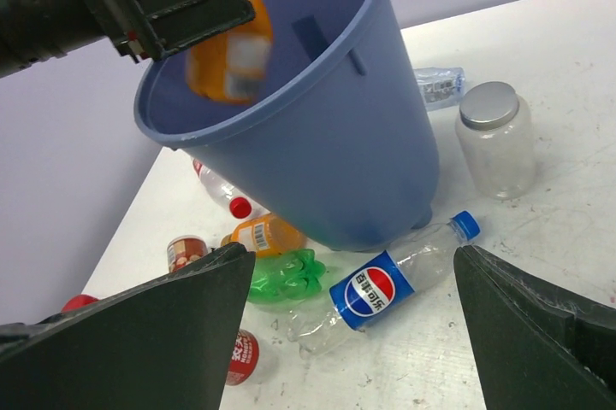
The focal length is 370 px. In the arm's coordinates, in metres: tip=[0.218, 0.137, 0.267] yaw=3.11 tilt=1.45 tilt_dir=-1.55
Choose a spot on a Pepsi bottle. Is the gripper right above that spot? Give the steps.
Pepsi bottle: pixel (413, 265)
Where the gripper would land: (475, 360)
Gap right in the picture ≈ -0.040 m
Gap up in the picture ≈ 0.089 m
Picture right, in the arm's axes = (cos(yaw), sin(yaw)) = (cos(3.11), sin(3.11)) = (-1.000, 0.032)
Picture up, in the arm's axes = (-sin(yaw), cos(yaw)) = (-0.032, -1.000)
Move = gap right * picture right + gap up * picture up = -0.040 * (-1.000, 0.032) + 0.089 * (-0.032, -1.000) = (0.037, -0.090) m
New position = tip + move = (0.218, 0.137) + (0.037, -0.090) = (0.255, 0.047) m
Distance to move = sqrt(0.037^2 + (-0.090)^2) = 0.097 m
Lined up (within 0.02 m)? 0.097 >= 0.02, so no
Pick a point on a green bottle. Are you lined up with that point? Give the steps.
Green bottle: pixel (285, 281)
Where the gripper would land: (475, 360)
Gap right in the picture ≈ -0.193 m
Gap up in the picture ≈ 0.092 m
Picture right, in the arm's axes = (cos(yaw), sin(yaw)) = (cos(3.11), sin(3.11)) = (-1.000, 0.032)
Picture up, in the arm's axes = (-sin(yaw), cos(yaw)) = (-0.032, -1.000)
Move = gap right * picture right + gap up * picture up = -0.193 * (-1.000, 0.032) + 0.092 * (-0.032, -1.000) = (0.190, -0.098) m
New position = tip + move = (0.218, 0.137) + (0.190, -0.098) = (0.408, 0.039) m
Distance to move = sqrt(0.190^2 + (-0.098)^2) = 0.214 m
Lined up (within 0.02 m)? 0.214 >= 0.02, so no
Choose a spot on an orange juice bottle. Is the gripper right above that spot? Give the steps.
Orange juice bottle: pixel (227, 60)
Where the gripper would land: (475, 360)
Gap right in the picture ≈ -0.108 m
Gap up in the picture ≈ 0.181 m
Picture right, in the arm's axes = (cos(yaw), sin(yaw)) = (cos(3.11), sin(3.11)) = (-1.000, 0.032)
Picture up, in the arm's axes = (-sin(yaw), cos(yaw)) = (-0.032, -1.000)
Move = gap right * picture right + gap up * picture up = -0.108 * (-1.000, 0.032) + 0.181 * (-0.032, -1.000) = (0.102, -0.184) m
New position = tip + move = (0.218, 0.137) + (0.102, -0.184) = (0.320, -0.047) m
Distance to move = sqrt(0.102^2 + (-0.184)^2) = 0.210 m
Lined up (within 0.02 m)? 0.210 >= 0.02, so no
